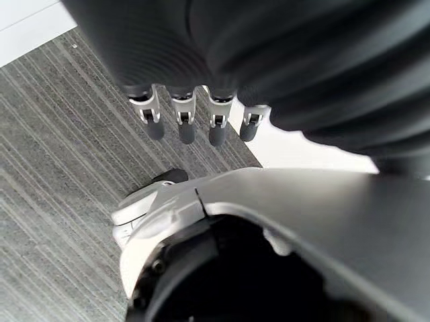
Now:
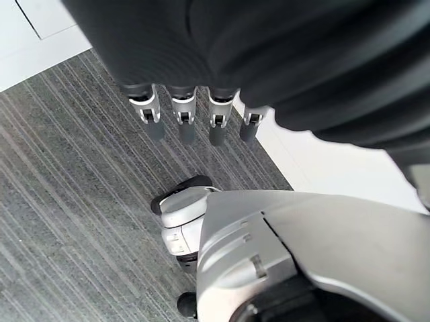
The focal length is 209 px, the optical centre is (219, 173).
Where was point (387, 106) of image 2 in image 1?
on the gripper
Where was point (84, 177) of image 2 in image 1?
[53, 175]
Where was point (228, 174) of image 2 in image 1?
[204, 167]
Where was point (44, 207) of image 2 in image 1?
[14, 207]
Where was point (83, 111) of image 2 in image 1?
[48, 106]
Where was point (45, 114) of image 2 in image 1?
[8, 111]
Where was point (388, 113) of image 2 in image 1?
on the gripper
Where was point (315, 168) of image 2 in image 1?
[292, 158]
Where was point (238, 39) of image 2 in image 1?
on the gripper
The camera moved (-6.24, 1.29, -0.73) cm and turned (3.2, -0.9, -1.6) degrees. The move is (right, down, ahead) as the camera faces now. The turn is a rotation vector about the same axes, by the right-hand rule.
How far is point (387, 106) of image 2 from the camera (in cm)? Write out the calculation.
Same point in image 1: it moves with the camera, so can't triangulate
Depth ≈ 6.8 cm
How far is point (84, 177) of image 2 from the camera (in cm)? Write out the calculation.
Same point in image 1: (53, 175)
Lens distortion: small
Corrected for the turn = (53, 175) rotated by (-3.2, 0.9, 1.6) degrees = (58, 182)
Shift in x = 58 - 84 = -26 px
Pixels from centre = 58 - 219 = -161 px
Depth = (focal length · move right - pixels from centre · move ahead) / shift = (209 · (-6.24) - (-161) · (-0.73)) / (-26) = (-1304.16 - 117.53) / (-26) = -1421.69 / (-26) = 54.7 cm
